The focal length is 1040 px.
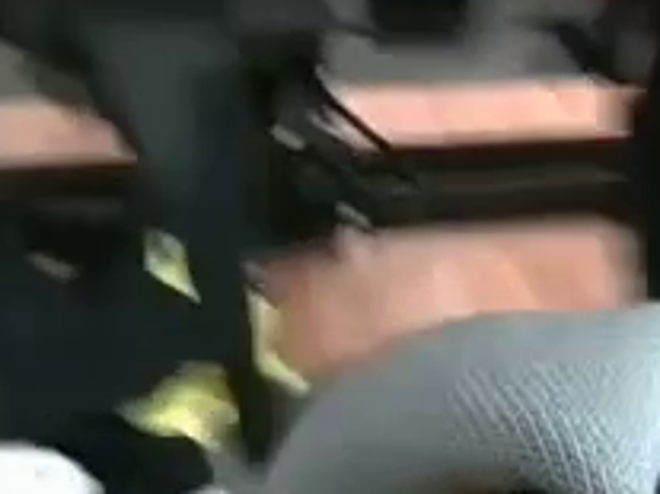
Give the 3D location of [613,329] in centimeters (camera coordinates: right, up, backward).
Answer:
(2.9, -0.8, -10.1)

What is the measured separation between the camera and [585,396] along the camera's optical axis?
0.301 feet

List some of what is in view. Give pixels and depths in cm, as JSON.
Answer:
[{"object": "grey-green cloth", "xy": [575, 403], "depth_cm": 9.1}]

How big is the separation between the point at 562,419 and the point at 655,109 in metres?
0.09

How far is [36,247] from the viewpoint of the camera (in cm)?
44.9

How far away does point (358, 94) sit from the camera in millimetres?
762

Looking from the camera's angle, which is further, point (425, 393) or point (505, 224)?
point (505, 224)

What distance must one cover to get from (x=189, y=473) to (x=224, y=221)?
22.5 cm

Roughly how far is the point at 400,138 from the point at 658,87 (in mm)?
548

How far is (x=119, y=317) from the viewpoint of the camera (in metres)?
0.40

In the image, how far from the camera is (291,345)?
533mm

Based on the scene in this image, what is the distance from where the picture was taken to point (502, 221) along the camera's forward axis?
0.63 m

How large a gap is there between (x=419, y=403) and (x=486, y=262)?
501 millimetres

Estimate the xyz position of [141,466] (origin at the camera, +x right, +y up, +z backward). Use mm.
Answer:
(-61, -74, -356)

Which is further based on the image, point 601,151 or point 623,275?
point 601,151

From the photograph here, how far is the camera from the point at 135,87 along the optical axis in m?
0.15

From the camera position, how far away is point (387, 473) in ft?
0.34
